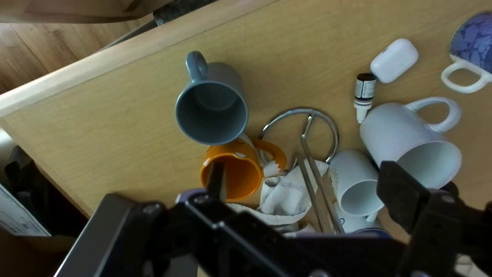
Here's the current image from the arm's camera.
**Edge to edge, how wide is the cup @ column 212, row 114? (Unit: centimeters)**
9.1

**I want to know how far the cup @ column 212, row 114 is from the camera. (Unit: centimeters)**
42.8

